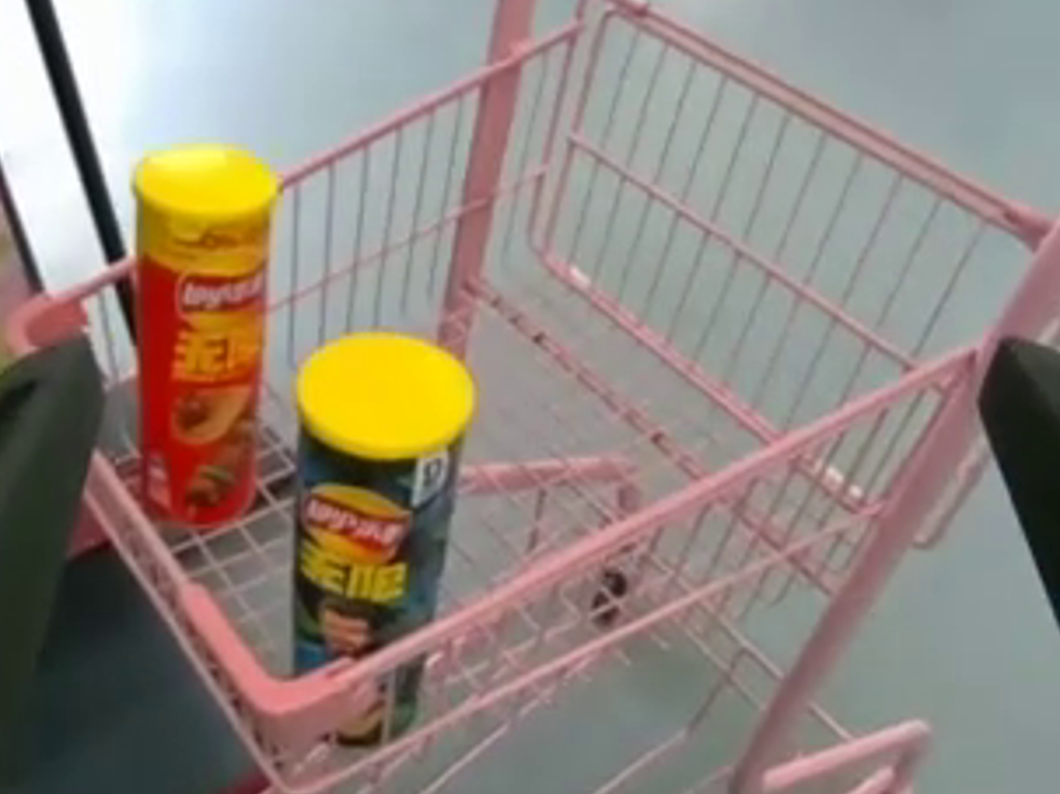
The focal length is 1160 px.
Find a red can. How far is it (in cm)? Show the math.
Pixel: (201, 330)
Edges: (138, 337), (264, 337)
Apparent size = 264 - 138 = 126 px
True size ≈ 6.2 cm
Depth = focal length × true size / apparent size = 1160 × 6.2 / 126 = 57.1 cm
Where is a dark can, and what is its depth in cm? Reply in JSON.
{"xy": [376, 519], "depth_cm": 43.9}
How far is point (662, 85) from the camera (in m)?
1.965
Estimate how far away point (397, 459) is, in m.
0.418
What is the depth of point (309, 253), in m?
1.747
